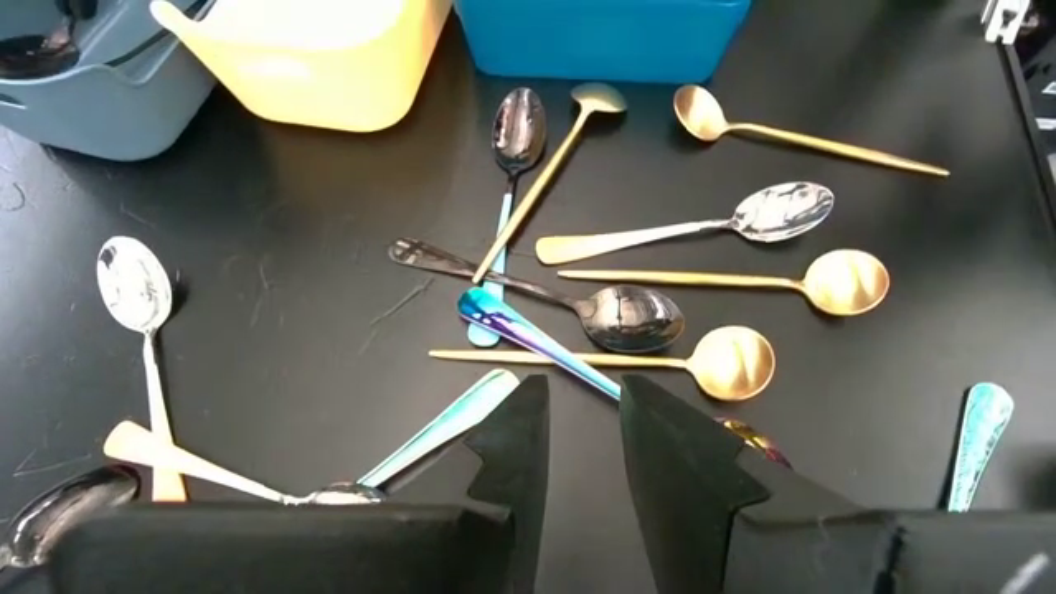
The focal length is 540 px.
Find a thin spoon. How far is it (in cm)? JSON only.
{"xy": [786, 208], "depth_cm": 30.3}
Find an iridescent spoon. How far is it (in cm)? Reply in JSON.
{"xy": [987, 410], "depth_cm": 26.4}
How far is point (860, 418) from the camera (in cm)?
26.9
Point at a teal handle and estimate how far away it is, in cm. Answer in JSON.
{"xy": [464, 406], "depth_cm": 27.5}
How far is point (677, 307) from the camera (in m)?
0.297
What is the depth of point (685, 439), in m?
0.075
